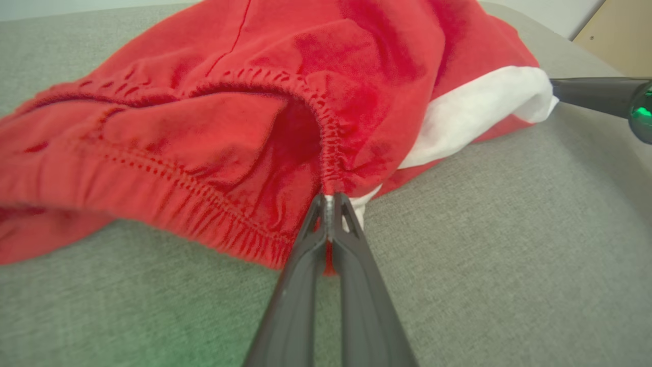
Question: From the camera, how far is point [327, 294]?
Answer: 9.9 centimeters

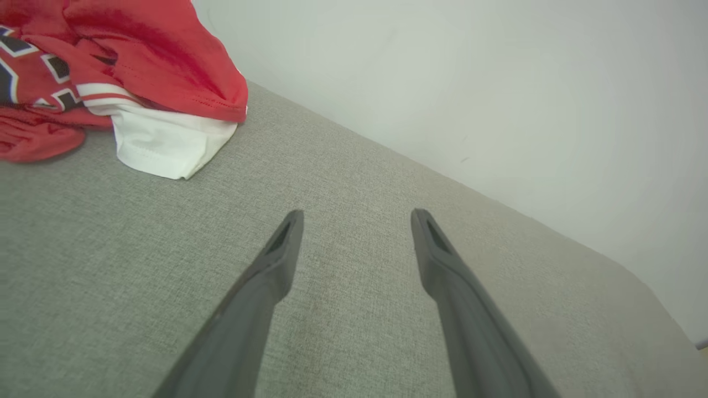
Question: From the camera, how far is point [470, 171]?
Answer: 62.3 centimeters

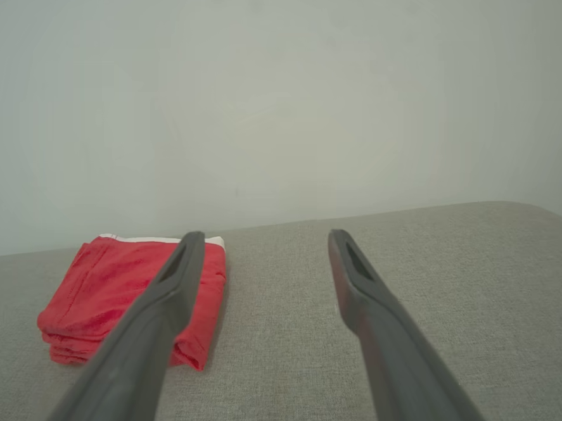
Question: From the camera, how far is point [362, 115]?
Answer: 55.2 centimeters

